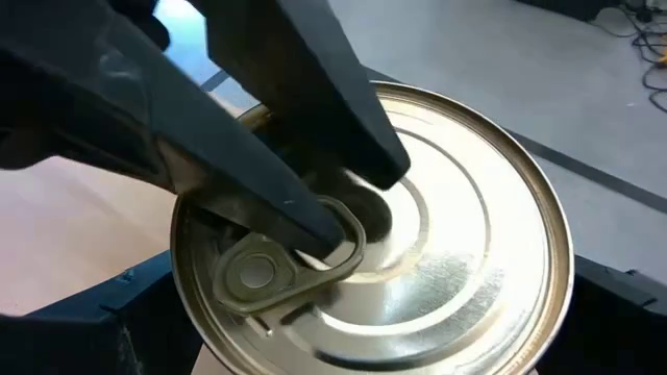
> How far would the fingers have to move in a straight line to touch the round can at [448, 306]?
That's about 43 millimeters.
